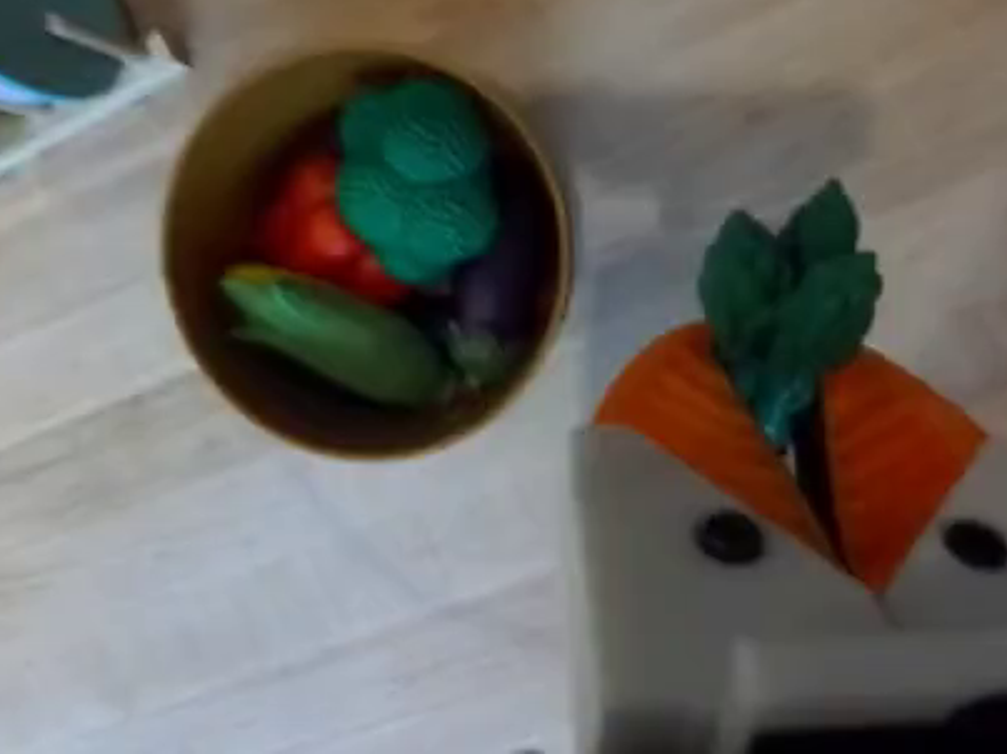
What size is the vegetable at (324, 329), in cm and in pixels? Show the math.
Physical span ~ 9.0 cm
Opposite edges: (223, 284), (451, 387)
Apparent span = sqrt((451 - 223)**2 + (387 - 284)**2) = 250 px
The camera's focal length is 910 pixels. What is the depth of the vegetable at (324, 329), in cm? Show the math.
Distance = focal length * physical span / apparent span = 910 * 9.0 / 250 = 32.8 cm
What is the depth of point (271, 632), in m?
0.418
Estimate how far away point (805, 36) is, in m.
0.372
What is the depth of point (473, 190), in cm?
30.4
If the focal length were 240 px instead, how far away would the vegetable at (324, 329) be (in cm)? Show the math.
Distance = focal length * physical span / apparent span = 240 * 9.0 / 250 = 8.6 cm
